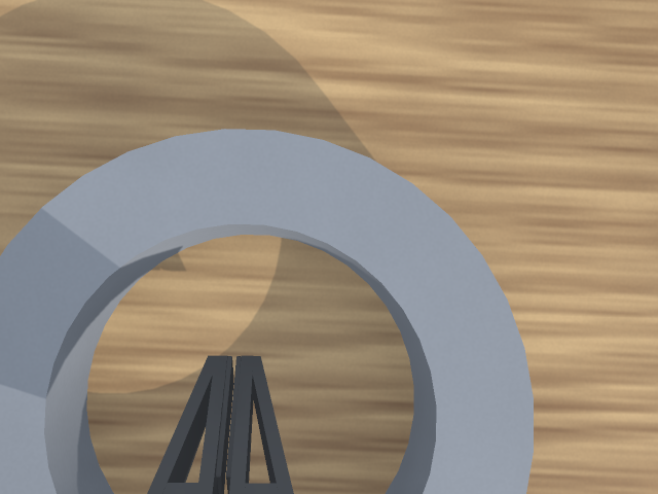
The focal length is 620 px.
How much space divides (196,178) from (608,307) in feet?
0.328

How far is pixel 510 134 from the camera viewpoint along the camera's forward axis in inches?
5.96

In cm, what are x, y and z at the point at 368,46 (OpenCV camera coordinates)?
(1.0, -4.8, 15.1)

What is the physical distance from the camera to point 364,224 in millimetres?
124

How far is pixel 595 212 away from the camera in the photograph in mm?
151

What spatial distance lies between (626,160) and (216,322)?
105mm

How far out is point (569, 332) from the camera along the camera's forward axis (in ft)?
0.488

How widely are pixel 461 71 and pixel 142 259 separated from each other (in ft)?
0.285

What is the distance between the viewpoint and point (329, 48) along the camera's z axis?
5.93 inches

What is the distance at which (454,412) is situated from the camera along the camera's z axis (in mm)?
122

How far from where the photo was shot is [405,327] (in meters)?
0.134

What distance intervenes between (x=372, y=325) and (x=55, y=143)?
0.087 meters

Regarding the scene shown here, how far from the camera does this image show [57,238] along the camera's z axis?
0.121m

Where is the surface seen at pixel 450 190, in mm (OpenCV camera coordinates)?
(29, -13, 150)

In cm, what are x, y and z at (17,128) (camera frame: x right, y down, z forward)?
(-7.4, -2.8, 14.6)

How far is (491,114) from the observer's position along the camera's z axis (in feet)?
0.497
